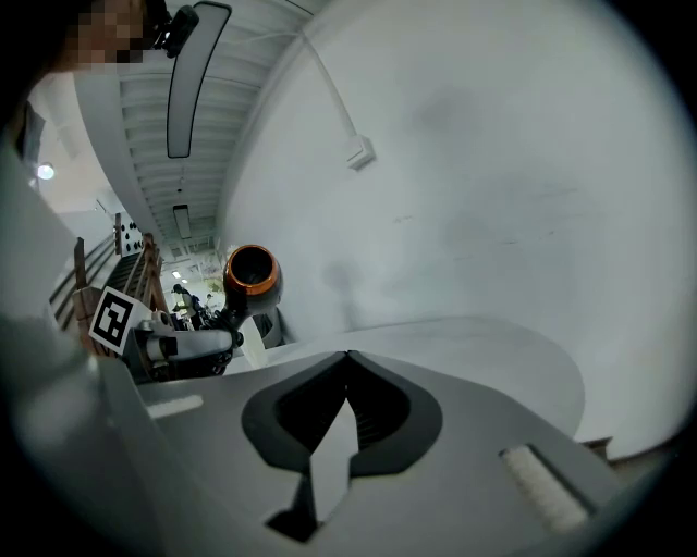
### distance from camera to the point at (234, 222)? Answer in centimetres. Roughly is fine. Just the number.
165

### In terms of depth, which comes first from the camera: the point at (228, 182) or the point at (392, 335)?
point at (392, 335)

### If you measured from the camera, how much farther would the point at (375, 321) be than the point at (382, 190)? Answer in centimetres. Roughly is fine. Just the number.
15

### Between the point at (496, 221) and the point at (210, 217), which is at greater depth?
point at (210, 217)

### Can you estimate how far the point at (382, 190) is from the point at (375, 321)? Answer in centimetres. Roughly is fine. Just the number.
48

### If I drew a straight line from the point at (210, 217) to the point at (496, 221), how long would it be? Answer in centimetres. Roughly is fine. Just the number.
401

